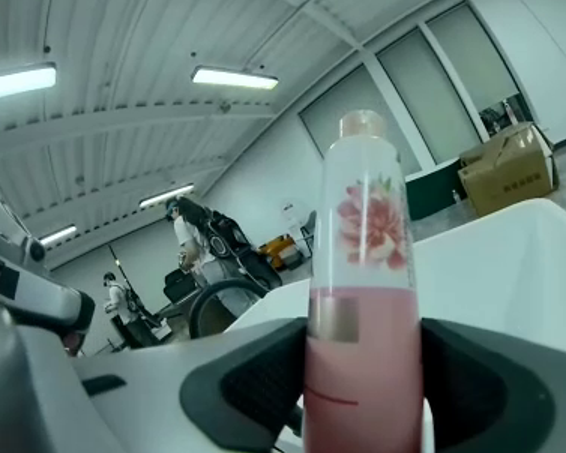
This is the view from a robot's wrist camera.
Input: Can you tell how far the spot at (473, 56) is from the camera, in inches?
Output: 76.5 inches
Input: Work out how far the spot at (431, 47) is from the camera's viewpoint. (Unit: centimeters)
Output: 225.8 centimeters
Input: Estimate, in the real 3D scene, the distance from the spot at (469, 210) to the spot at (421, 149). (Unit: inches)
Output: 56.4 inches
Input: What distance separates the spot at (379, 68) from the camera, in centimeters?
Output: 282.9 centimeters
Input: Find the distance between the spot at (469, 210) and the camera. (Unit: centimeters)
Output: 190.7 centimeters
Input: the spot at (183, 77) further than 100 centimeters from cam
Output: Yes
